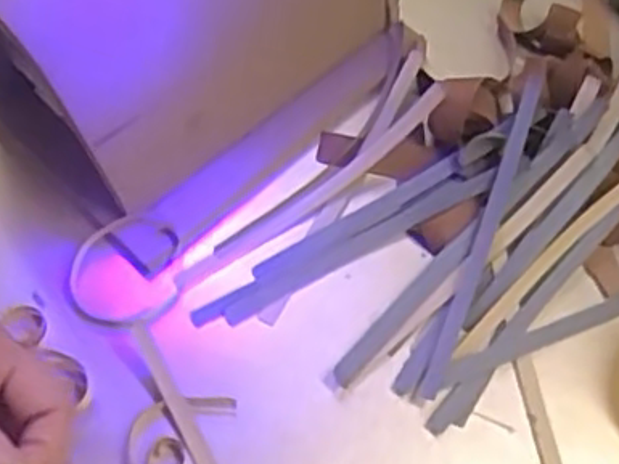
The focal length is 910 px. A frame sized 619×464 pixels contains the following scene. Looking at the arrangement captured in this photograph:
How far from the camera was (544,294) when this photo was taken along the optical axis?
1.496ft

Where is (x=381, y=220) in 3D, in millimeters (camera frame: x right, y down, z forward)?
(38, -6, 473)

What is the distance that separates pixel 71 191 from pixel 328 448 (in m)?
0.184

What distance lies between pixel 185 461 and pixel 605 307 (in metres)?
0.220

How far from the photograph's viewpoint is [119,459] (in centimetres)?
41.7

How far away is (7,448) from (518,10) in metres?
0.366

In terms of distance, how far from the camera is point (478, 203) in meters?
0.469

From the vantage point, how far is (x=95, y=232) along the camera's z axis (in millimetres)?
460

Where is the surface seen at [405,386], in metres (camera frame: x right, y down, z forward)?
(0.046, 0.073, 0.438)

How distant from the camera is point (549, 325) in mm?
453

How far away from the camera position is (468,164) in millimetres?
477

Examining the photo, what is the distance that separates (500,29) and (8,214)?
0.292m

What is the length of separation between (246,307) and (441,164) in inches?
5.00

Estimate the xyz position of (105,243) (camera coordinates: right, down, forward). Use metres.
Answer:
(-0.102, 0.005, 0.459)

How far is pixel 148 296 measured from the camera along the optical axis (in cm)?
45.4

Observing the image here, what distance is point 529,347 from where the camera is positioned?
0.449 m

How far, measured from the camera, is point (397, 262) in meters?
0.465

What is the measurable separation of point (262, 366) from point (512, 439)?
0.122 meters
